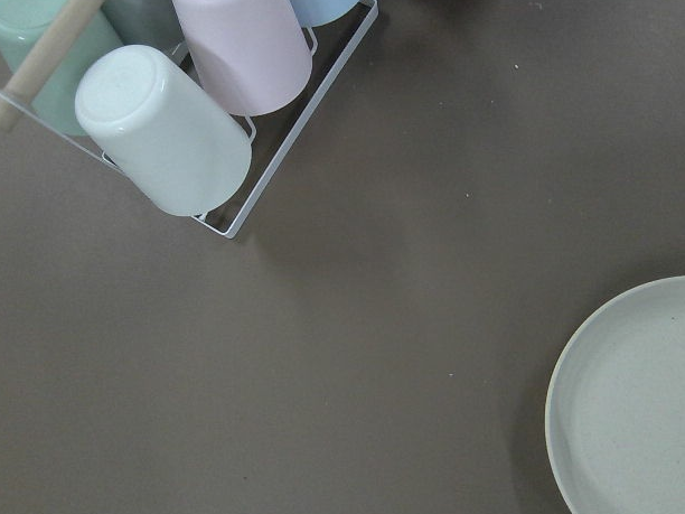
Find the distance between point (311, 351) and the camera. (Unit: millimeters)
392 millimeters

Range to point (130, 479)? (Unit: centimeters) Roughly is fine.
40 centimeters

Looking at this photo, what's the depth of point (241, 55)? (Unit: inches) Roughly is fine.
12 inches

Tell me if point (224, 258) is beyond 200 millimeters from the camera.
yes

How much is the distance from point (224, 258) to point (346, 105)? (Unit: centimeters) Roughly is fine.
16 centimeters

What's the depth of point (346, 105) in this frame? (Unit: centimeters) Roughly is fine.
42 centimeters

